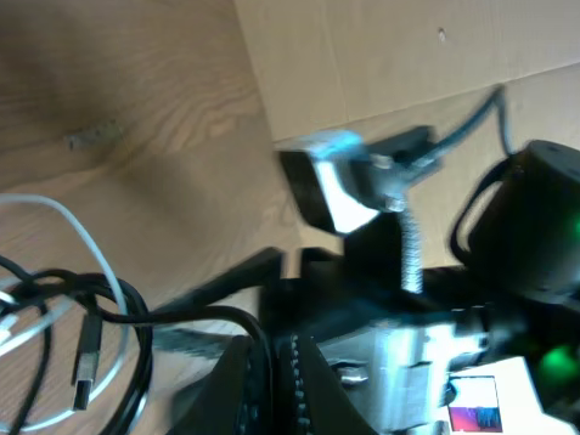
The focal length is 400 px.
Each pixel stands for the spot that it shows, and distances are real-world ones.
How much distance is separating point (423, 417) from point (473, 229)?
9.4 cm

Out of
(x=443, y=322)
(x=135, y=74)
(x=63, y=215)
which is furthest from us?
(x=135, y=74)

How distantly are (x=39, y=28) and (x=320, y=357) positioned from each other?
15.66 inches

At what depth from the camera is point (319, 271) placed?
185mm

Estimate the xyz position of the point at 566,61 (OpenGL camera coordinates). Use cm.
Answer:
(48.0, 27.2, -70.2)

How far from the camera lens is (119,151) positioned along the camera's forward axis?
41.2 centimetres

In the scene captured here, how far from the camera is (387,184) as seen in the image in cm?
15.9

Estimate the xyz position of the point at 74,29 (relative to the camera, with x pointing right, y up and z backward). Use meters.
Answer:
(-0.212, 0.185, -0.378)

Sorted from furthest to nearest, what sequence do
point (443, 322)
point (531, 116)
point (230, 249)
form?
1. point (531, 116)
2. point (230, 249)
3. point (443, 322)

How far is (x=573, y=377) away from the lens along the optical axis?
191 mm

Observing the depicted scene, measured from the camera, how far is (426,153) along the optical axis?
16.8cm

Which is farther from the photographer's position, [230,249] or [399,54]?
[399,54]

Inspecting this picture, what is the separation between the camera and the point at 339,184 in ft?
0.512

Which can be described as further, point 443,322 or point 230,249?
point 230,249

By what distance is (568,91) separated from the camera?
2.357ft

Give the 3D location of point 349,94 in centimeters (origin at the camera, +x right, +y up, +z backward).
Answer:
(12.0, 25.0, -80.6)

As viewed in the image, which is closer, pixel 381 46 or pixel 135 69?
pixel 135 69

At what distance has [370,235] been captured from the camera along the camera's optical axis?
0.181 meters

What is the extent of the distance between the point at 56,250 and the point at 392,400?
295mm

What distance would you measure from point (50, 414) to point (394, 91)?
2.443 feet

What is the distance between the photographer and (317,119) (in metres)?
0.839

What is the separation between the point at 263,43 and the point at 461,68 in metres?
0.387
